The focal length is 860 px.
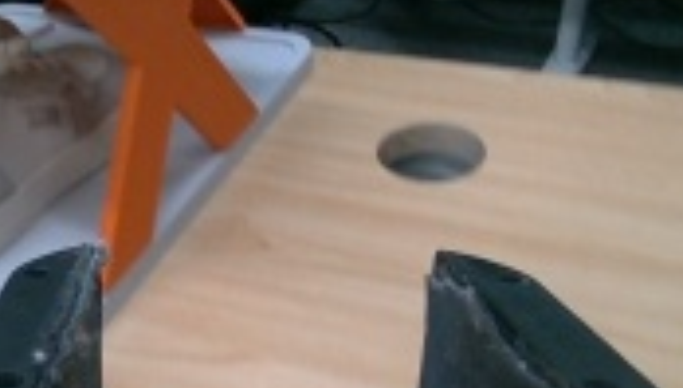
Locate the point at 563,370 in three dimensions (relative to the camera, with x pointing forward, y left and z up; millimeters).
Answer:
(79, -19, -16)

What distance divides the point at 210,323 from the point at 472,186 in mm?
138

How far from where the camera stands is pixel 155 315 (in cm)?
33.5

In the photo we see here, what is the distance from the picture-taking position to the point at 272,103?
45.0cm

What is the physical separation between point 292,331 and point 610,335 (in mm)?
114

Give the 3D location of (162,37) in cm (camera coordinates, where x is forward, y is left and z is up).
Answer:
(33.5, 7.1, 6.1)

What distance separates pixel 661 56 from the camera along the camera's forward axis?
175.9 cm

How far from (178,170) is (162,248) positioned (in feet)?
0.162

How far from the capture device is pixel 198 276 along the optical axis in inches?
13.91

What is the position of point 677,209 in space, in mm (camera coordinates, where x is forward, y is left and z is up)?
(379, -135, -8)

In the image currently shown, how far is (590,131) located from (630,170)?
0.115 feet

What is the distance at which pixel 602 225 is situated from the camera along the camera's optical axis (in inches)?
14.68

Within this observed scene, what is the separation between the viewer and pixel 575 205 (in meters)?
0.384

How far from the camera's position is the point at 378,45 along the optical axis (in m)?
1.891

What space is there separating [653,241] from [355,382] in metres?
0.140

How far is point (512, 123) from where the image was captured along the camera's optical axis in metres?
0.436

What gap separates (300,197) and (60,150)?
0.110 meters

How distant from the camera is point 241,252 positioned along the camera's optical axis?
14.37 inches
